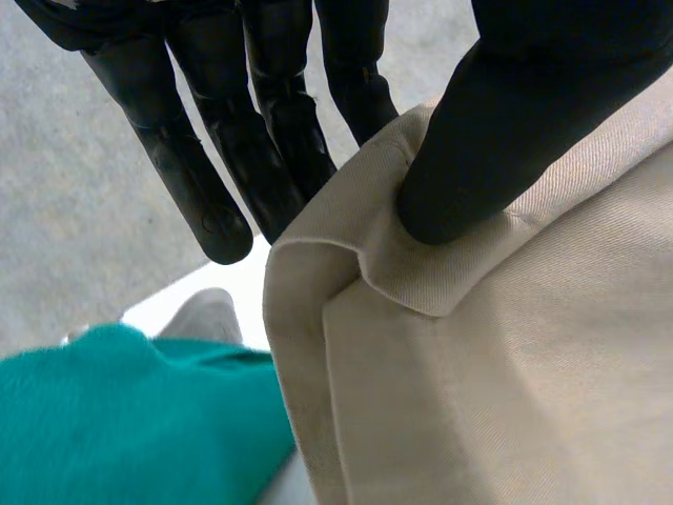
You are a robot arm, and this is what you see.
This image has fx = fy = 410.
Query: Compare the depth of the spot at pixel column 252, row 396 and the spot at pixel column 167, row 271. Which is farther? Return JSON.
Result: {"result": "spot at pixel column 167, row 271"}
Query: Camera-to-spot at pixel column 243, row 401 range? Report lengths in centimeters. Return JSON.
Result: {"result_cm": 29.2}
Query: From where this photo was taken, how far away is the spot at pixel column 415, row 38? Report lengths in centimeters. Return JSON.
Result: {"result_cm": 70.7}
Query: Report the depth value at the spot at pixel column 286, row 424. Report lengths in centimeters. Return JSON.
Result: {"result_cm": 28.8}
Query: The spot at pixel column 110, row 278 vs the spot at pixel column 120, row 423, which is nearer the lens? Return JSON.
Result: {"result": "spot at pixel column 120, row 423"}
